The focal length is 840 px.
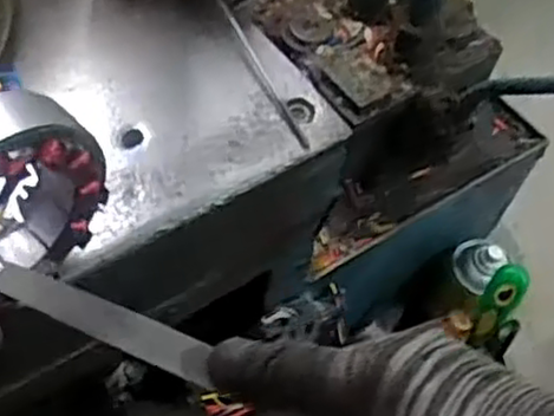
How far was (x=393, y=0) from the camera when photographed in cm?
70.8

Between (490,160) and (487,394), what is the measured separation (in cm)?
51.6

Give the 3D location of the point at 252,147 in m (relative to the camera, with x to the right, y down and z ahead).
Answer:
(-0.017, -0.035, 0.502)

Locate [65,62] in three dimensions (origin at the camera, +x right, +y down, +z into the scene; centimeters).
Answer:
(-13.2, -8.9, 51.8)

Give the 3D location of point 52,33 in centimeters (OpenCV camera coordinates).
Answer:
(-14.3, -10.9, 53.0)

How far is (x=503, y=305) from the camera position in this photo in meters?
0.755

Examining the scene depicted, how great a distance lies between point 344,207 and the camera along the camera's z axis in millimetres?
711

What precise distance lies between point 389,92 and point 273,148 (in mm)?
193

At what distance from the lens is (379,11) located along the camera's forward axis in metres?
0.702

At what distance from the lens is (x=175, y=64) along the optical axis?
0.542m

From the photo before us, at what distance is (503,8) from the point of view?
4.382 feet

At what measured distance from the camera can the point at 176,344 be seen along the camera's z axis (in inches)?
14.94

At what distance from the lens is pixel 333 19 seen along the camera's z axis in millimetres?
696

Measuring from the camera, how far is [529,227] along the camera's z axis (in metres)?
1.170

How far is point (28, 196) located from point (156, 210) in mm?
76
